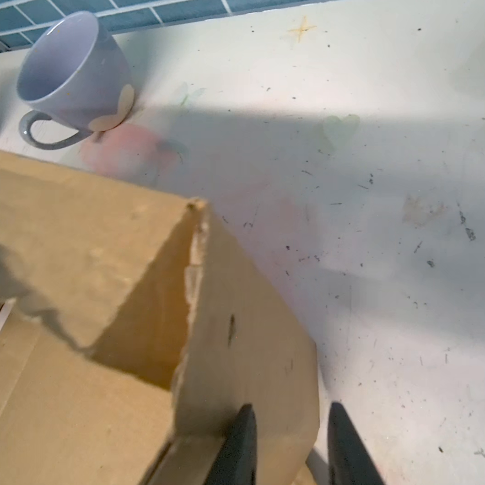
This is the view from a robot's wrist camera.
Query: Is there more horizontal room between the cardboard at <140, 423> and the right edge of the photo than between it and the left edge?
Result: yes
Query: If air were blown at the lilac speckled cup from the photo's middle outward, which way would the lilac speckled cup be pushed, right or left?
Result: left
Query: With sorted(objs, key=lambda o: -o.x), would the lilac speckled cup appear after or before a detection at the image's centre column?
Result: after
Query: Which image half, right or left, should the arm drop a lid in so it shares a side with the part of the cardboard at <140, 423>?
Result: left
